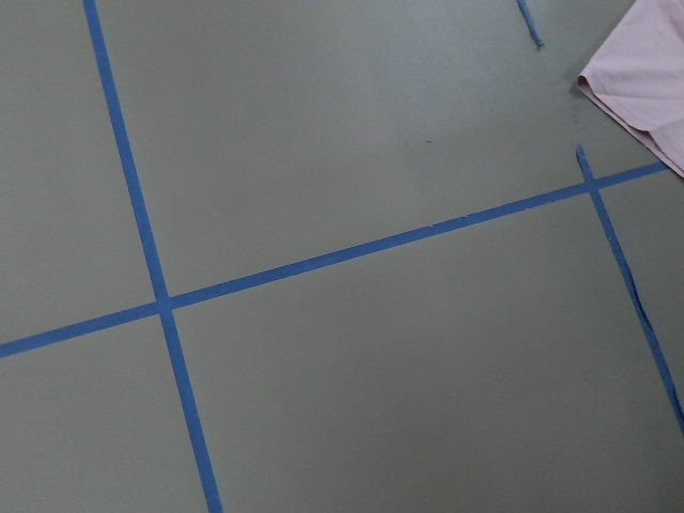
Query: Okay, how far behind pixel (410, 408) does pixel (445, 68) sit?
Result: 6.4 cm
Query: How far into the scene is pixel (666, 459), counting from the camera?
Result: 43.6 cm
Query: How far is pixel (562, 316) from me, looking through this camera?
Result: 44.6 cm
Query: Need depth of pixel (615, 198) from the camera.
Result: 47.7 cm
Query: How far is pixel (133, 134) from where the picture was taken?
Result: 41.8 cm
